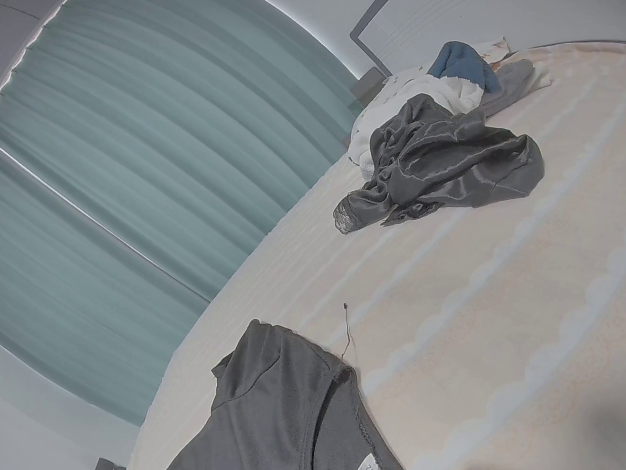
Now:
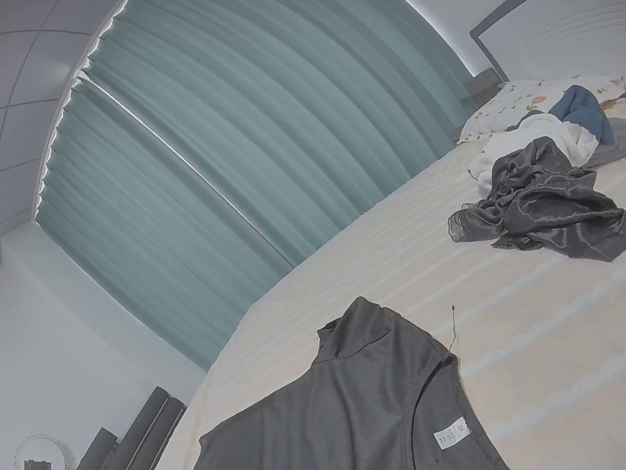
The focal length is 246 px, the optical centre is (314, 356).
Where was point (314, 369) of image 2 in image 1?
[214, 415]
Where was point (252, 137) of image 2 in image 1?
[146, 176]
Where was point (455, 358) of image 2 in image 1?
[351, 370]
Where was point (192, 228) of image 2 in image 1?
[100, 282]
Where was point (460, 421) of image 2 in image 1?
[369, 460]
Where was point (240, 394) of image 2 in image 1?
[161, 456]
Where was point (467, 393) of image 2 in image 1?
[374, 417]
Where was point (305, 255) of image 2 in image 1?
[219, 287]
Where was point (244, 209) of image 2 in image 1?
[149, 252]
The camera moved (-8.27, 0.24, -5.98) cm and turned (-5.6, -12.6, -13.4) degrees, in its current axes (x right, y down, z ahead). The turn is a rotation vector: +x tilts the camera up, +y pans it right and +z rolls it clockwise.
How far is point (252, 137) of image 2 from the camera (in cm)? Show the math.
Same point in image 1: (146, 176)
Lens distortion: too large to triangulate
Depth by eye ≈ 118.4 cm
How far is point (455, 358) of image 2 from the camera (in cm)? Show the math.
Same point in image 1: (351, 370)
Lens distortion: too large to triangulate
Depth by eye ≈ 25.1 cm
